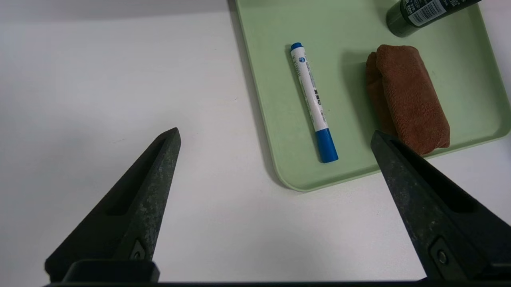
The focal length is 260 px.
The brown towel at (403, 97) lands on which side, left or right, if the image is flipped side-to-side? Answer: left
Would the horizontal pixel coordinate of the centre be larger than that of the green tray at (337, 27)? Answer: no
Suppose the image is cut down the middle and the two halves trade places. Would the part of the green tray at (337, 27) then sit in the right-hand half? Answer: no
